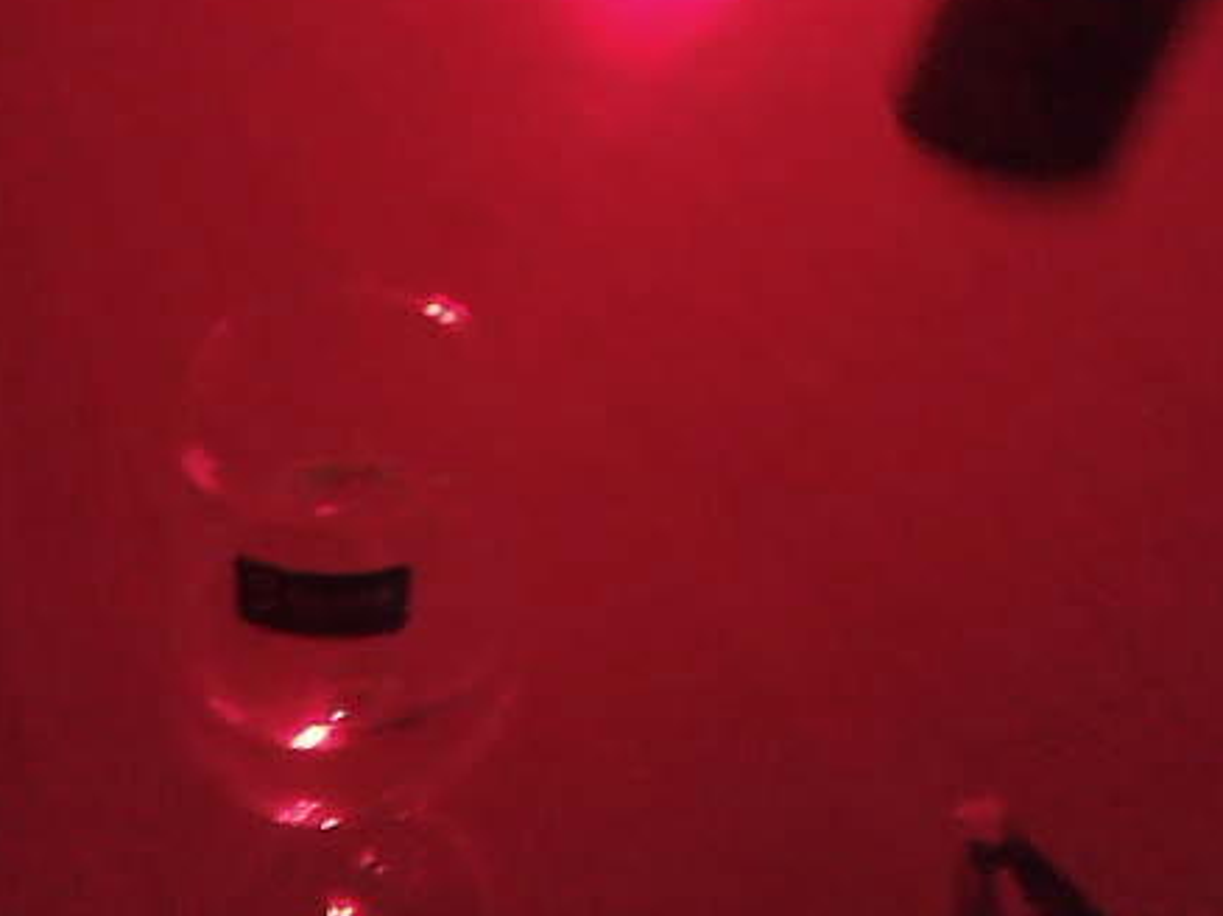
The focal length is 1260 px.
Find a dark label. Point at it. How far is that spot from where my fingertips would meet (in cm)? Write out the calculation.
Where the fingertips would meet: at (460, 827), depth ≈ 9.5 cm
Dark label: at (286, 601), depth ≈ 21.3 cm
Ahead = object depth − fingertip depth = 21.3 − 9.5 = 11.8 cm
Right of the fingertips ≈ -4.1 cm
Down from the fingertips ≈ 1.0 cm
Total distance = √(ahead² + right² + down²) = √(11.8² + (-4.1)² + 1.0²) = 12.5 cm
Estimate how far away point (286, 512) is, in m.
0.206
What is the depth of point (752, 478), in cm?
50.5
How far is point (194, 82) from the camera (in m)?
0.678
